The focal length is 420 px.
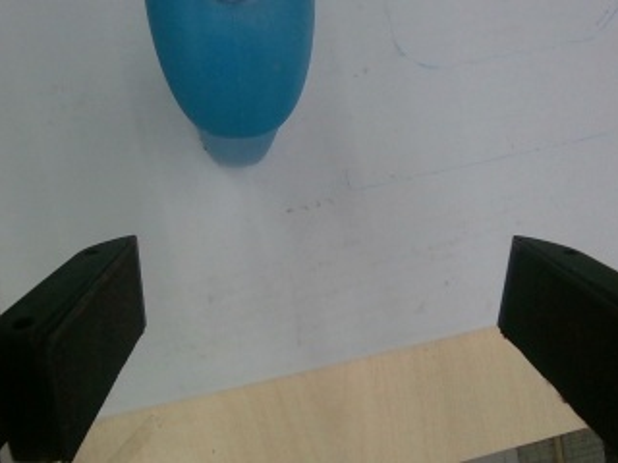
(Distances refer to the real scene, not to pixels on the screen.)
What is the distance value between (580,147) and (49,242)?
15.27 inches

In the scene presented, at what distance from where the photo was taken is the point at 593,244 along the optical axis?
0.335 metres

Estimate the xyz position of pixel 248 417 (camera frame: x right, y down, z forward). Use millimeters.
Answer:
(-44, 135, 300)

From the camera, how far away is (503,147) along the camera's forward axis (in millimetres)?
318

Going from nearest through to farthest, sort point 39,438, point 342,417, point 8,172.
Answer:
point 39,438
point 8,172
point 342,417

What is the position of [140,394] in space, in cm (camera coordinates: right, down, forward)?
(-11.8, 11.4, 28.3)

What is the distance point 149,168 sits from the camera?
27.4 centimetres

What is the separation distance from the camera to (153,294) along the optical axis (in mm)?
279

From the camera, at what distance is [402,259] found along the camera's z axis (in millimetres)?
309

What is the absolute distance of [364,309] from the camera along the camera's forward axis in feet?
1.002

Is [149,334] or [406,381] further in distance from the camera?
[406,381]

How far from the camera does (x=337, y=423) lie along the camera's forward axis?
1.028 feet

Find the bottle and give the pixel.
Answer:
(230,74)

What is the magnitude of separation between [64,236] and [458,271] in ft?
0.913

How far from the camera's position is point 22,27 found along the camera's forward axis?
0.838 feet

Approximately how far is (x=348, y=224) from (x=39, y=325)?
0.251 meters

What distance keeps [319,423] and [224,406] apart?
0.072 metres
